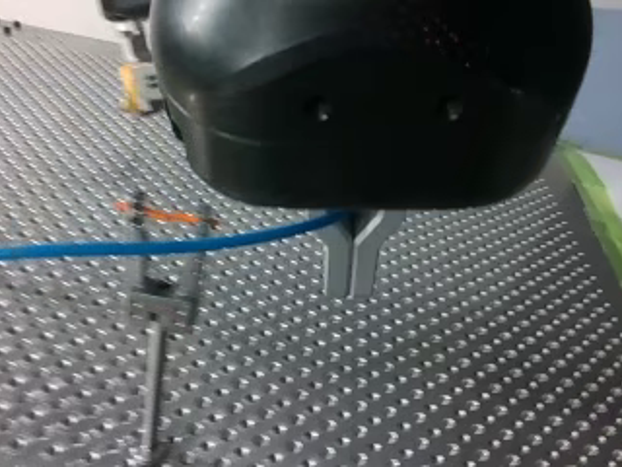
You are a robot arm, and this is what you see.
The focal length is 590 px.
depth at the point at x=109, y=283: 17.3 inches.
depth at the point at x=554, y=193: 28.6 inches.
depth at the clip at pixel x=160, y=292: 10.2 inches.
depth at the point at x=510, y=253: 23.1 inches.
